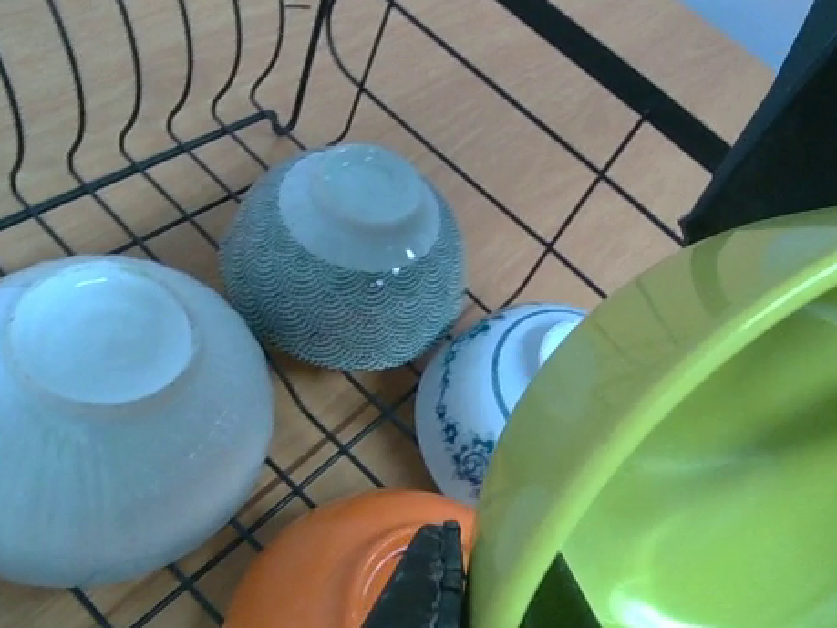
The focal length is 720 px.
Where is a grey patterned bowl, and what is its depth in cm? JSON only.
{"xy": [343, 267], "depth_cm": 29.0}
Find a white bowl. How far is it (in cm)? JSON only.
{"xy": [88, 408], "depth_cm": 20.7}
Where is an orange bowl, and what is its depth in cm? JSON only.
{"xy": [307, 592], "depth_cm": 21.6}
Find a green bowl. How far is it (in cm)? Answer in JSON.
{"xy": [785, 459], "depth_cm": 13.3}
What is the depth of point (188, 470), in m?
0.229
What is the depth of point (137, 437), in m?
0.217
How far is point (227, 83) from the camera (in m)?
0.414
